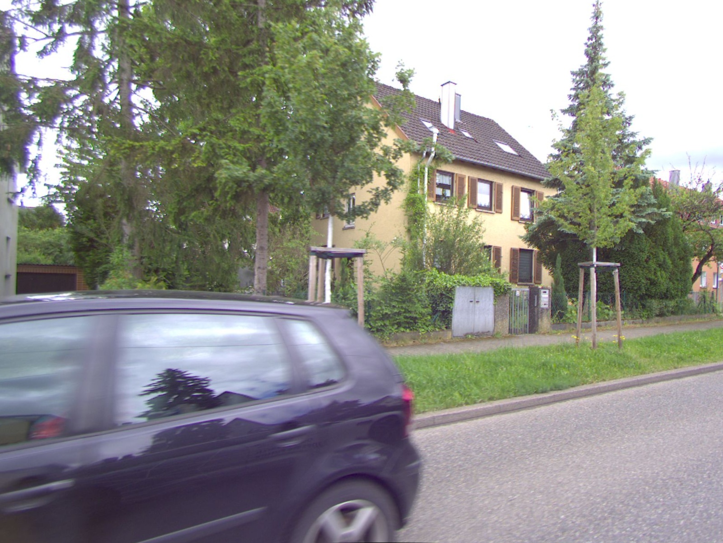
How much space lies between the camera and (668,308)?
635 inches

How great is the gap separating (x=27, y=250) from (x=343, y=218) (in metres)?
39.5

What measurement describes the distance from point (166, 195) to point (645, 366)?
10.6m

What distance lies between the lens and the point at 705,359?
791cm

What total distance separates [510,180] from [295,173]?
16501mm

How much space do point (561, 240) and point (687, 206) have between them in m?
5.50

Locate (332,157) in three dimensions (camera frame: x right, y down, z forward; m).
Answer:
(-0.37, -1.40, 5.70)

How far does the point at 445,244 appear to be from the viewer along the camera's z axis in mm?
12519

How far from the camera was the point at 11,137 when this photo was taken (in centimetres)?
1027

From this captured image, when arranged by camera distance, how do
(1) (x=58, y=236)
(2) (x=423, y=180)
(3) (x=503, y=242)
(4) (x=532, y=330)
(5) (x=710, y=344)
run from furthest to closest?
(1) (x=58, y=236) → (3) (x=503, y=242) → (2) (x=423, y=180) → (4) (x=532, y=330) → (5) (x=710, y=344)

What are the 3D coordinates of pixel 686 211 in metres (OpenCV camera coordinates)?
(13.82, -2.43, 18.16)

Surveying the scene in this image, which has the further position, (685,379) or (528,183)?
(528,183)

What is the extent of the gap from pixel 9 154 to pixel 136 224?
2.78m

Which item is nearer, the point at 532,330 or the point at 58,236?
the point at 532,330

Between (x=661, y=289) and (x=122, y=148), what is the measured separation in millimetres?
16854

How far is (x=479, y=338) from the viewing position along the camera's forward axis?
1018 cm

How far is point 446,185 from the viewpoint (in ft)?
65.8

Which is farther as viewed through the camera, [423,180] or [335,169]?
[423,180]

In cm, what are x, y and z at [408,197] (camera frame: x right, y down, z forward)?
(187, -280, 1739)

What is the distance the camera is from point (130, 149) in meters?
8.52

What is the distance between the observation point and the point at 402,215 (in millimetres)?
17514

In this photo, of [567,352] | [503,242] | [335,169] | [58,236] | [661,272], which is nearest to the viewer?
[335,169]

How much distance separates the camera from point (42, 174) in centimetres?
1061
